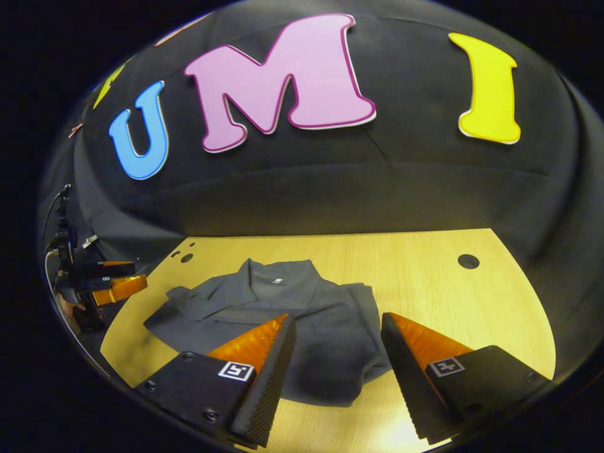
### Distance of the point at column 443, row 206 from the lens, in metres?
0.379m.

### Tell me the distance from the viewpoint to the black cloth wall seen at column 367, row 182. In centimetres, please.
38.8cm.

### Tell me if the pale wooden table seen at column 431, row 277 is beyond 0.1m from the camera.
Yep.

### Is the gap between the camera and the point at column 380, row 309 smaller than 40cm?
Yep.

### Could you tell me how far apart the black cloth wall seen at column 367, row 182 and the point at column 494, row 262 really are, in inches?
14.2in.

